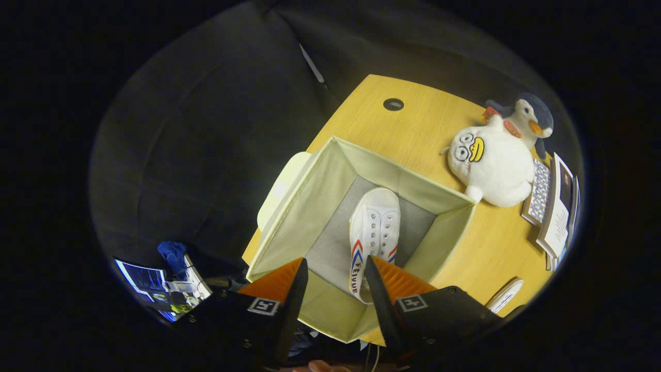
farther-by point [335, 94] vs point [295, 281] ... 668 millimeters
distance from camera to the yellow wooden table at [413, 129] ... 355 millimeters
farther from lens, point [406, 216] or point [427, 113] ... point [427, 113]
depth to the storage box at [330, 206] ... 311 millimeters
